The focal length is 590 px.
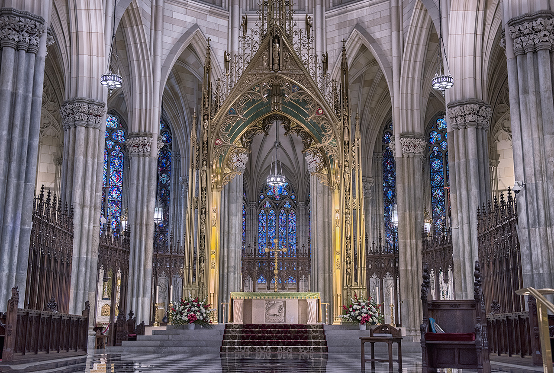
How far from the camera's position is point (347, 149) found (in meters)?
17.2

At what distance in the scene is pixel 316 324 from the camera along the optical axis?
634 inches

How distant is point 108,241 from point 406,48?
13.0m

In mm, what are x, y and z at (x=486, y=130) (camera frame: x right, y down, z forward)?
(6473, -1727, 18219)

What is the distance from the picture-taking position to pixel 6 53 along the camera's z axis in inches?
488

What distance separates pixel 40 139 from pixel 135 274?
11401mm

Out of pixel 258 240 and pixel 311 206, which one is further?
pixel 258 240

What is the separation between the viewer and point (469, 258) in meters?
17.0

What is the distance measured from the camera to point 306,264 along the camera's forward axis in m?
30.4

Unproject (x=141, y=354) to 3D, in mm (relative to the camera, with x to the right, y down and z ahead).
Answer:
(-3162, 3924, 13727)

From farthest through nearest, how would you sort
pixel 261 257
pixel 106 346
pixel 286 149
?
pixel 286 149 → pixel 261 257 → pixel 106 346

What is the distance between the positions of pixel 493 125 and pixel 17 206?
895 inches

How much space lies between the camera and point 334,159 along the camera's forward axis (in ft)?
58.4

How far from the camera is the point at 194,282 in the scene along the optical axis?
55.1 ft

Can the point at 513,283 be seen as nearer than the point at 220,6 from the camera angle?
Yes

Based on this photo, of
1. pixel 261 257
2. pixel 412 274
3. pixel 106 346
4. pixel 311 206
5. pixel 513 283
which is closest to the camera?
pixel 513 283

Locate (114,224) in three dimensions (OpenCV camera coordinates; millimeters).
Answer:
(-8542, 1974, 30875)

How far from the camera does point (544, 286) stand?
11.9 metres

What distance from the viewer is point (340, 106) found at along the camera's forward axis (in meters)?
17.6

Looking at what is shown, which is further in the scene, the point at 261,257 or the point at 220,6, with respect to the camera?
the point at 261,257

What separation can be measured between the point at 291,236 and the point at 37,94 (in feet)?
92.4

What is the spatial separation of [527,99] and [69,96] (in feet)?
42.2

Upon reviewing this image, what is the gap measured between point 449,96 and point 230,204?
35.1 feet
